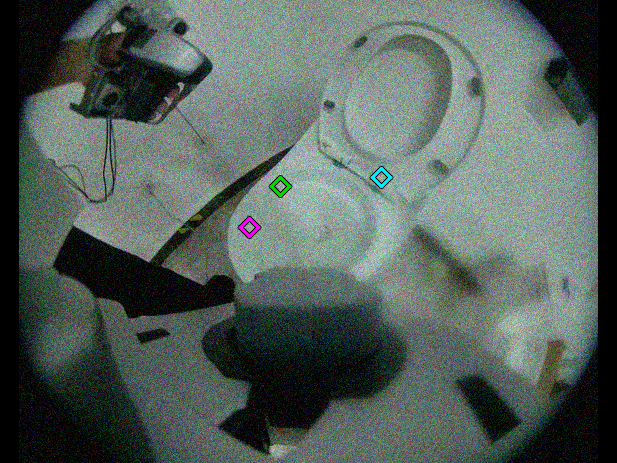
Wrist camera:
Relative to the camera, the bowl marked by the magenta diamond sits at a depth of 34.3 centimeters.
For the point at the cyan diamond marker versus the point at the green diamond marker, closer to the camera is the point at the cyan diamond marker.
